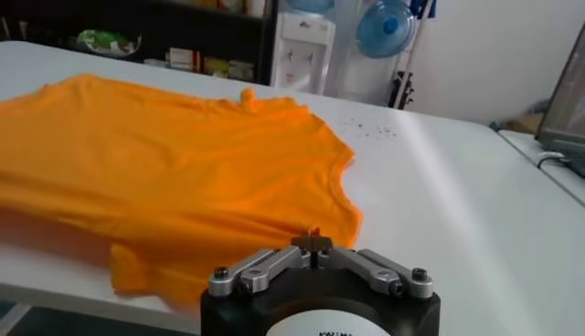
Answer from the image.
Input: Can you tell if the spot at pixel 271,35 is closer to the camera than the spot at pixel 127,292? (yes/no)
Output: no
Input: Depth estimate for the spot at pixel 411,60, please. Roughly is fine.
Output: around 1.6 m
Input: Tell me how far into the scene the spot at pixel 556,39 sits, measured from the camera. Roughly is fine.
Output: around 1.8 m
